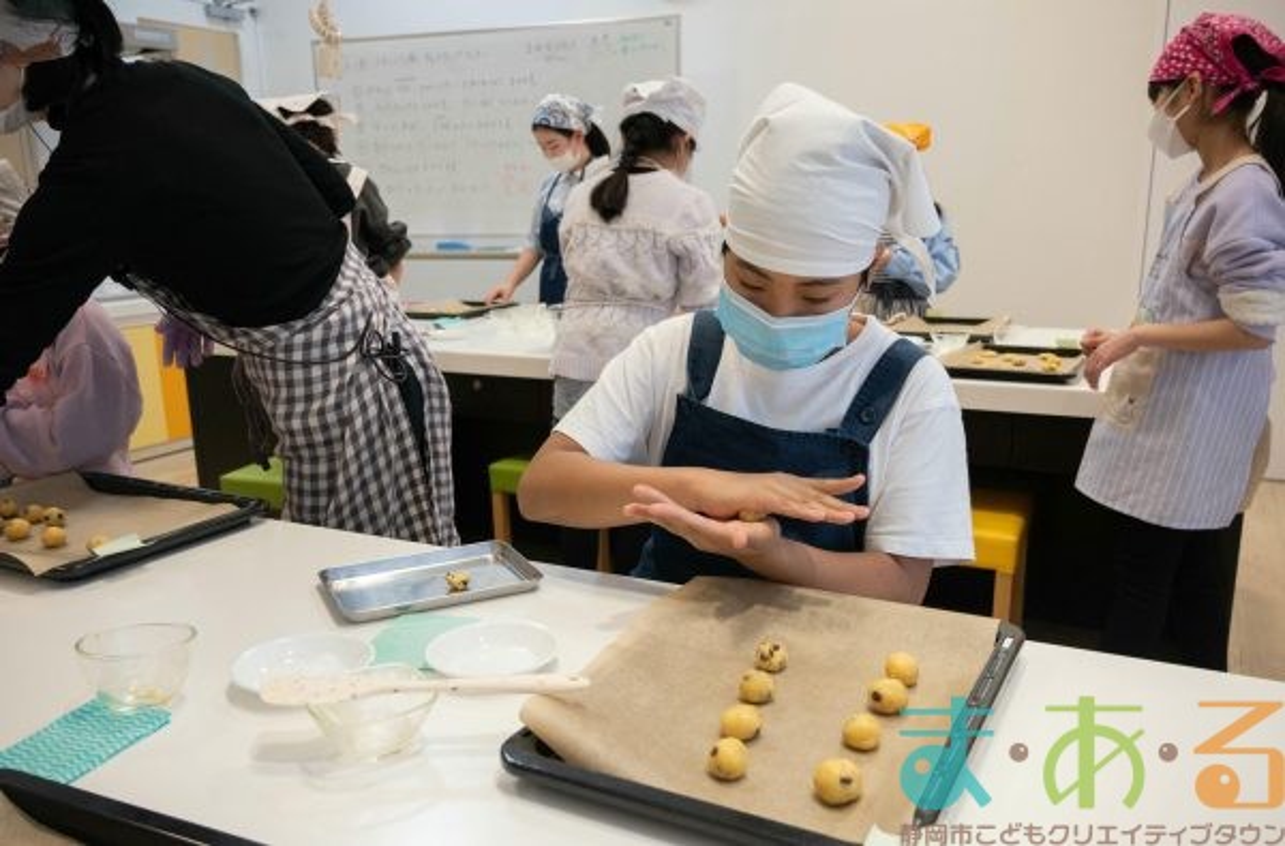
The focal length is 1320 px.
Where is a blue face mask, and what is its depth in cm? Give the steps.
Pixel: (780, 333)
Edge pixels: (718, 320), (844, 343)
Apparent size = sqrt((844 - 718)^2 + (343 - 320)^2) = 128 px
Actual size: about 13.9 cm
Distance = focal length * actual size / apparent size = 1320 * 13.9 / 128 = 143.3 cm
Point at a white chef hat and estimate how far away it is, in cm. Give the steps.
Pixel: (823, 187)
Edge pixels: (733, 178), (930, 200)
Apparent size = sqrt((930 - 733)^2 + (200 - 178)^2) = 198 px
Actual size: about 20.6 cm
Distance = focal length * actual size / apparent size = 1320 * 20.6 / 198 = 137.3 cm
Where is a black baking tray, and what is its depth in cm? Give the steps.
Pixel: (1014, 375)
Edge pixels: (943, 363), (1082, 367)
Apparent size = sqrt((1082 - 943)^2 + (367 - 363)^2) = 139 px
Actual size: about 25.3 cm
Distance = focal length * actual size / apparent size = 1320 * 25.3 / 139 = 240.3 cm
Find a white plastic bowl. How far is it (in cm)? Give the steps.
Pixel: (300, 658)
Edge pixels: (232, 669), (371, 647)
Apparent size = sqrt((371 - 232)^2 + (669 - 647)^2) = 141 px
Actual size: about 14.0 cm
Distance = focal length * actual size / apparent size = 1320 * 14.0 / 141 = 131.1 cm
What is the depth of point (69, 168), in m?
1.536
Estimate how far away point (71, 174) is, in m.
1.536
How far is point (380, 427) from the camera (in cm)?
188.2
